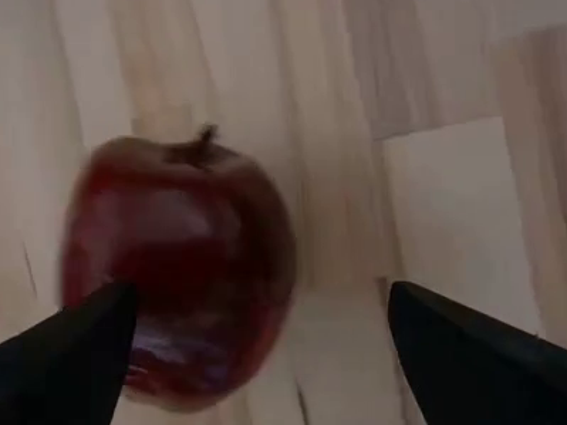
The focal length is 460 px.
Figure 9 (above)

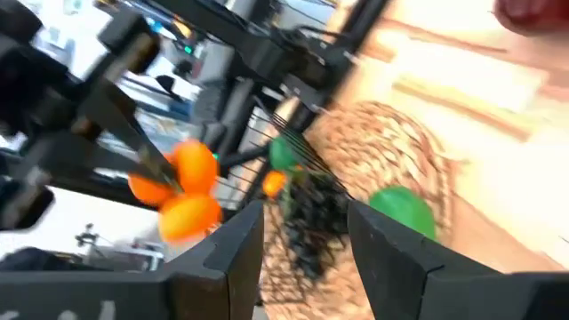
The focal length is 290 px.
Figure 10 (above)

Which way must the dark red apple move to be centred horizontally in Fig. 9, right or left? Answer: right
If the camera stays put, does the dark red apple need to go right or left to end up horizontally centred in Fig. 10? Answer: left
